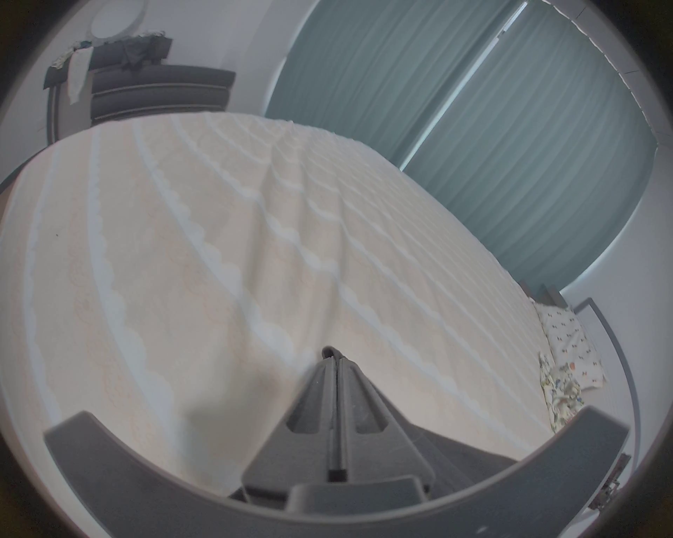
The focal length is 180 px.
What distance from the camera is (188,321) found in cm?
8.7

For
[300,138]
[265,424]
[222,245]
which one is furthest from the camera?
[300,138]

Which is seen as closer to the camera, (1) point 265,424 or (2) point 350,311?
(1) point 265,424

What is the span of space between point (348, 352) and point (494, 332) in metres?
0.343

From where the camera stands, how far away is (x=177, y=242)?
0.362 feet

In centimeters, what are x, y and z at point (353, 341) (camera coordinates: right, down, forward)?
(1.3, 5.6, 13.4)

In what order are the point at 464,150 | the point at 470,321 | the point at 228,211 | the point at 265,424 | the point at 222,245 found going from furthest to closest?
1. the point at 464,150
2. the point at 470,321
3. the point at 228,211
4. the point at 222,245
5. the point at 265,424

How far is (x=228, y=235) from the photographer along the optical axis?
0.137 metres

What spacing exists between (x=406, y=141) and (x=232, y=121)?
1.312 metres

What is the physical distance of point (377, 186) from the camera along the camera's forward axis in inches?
17.48

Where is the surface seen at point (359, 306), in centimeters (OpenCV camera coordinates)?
(2.1, 3.3, 15.9)

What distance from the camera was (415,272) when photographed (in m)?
0.250

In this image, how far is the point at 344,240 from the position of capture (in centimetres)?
20.9

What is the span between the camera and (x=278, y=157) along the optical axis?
0.276 meters

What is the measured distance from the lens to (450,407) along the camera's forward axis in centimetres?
13.1

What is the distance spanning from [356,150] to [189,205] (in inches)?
30.80

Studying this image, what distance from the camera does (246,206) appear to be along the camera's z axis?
0.168m

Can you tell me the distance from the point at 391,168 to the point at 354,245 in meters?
0.866

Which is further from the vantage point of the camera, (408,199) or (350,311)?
(408,199)

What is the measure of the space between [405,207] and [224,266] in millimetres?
451

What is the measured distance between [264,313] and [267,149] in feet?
1.021

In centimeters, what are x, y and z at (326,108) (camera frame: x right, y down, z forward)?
(-8.7, -141.8, 128.1)
